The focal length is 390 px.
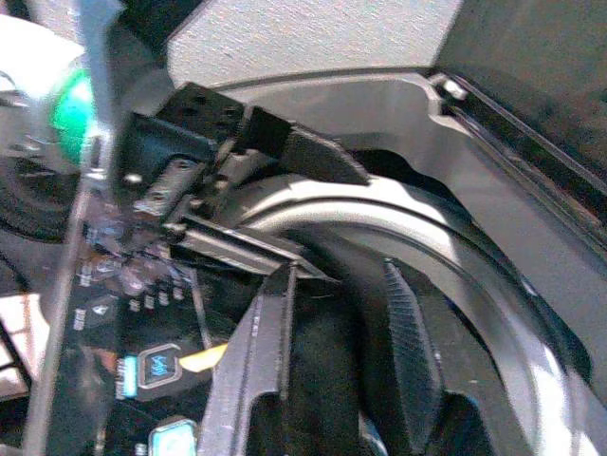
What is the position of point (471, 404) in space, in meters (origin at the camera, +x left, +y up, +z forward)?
(-0.028, -0.031, 0.064)

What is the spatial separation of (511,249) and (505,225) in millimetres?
23

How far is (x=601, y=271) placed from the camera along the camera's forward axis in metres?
0.273

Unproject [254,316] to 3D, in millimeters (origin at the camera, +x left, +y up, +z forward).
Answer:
(11, -20, 82)

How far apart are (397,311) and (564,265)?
279 mm

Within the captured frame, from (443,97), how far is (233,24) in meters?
0.239

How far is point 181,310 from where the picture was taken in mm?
183

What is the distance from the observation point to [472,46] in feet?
1.358

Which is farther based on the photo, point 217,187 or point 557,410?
point 557,410

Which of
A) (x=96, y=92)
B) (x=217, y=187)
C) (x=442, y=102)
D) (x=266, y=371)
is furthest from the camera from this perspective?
(x=442, y=102)

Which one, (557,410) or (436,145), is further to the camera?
(436,145)

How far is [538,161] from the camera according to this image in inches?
12.76

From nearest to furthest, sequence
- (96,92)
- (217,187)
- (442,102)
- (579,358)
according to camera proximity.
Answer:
(96,92) < (217,187) < (579,358) < (442,102)

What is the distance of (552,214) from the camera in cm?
30.6

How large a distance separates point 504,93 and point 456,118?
0.049 meters

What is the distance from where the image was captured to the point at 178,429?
0.485 ft

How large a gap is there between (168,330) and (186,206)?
0.063 meters

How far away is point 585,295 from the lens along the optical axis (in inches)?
11.41

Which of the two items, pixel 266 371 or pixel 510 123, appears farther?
pixel 510 123

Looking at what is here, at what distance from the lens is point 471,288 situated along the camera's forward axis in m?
0.449

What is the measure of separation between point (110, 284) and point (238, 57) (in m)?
0.317

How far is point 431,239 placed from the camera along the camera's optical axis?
1.560ft

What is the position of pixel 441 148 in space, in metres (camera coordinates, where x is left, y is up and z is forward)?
(-0.152, 0.082, 0.420)
